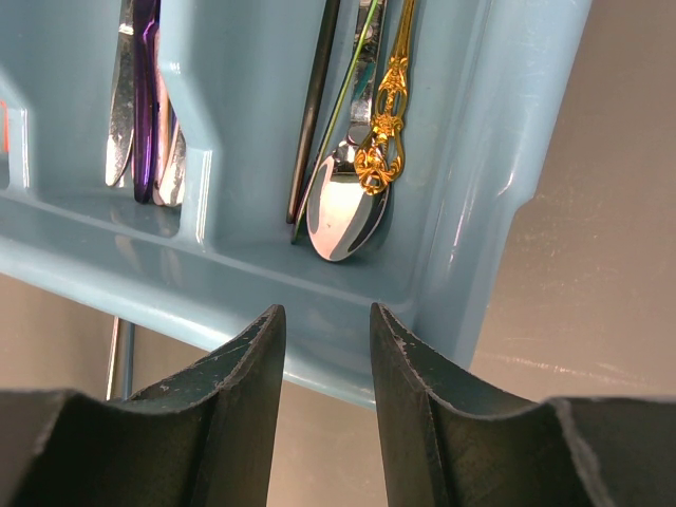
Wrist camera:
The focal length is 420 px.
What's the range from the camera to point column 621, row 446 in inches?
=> 1.2 inches
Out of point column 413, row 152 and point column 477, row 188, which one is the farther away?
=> Point column 413, row 152
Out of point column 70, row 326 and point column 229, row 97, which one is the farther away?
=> Point column 70, row 326
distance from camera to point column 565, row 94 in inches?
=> 7.3 inches
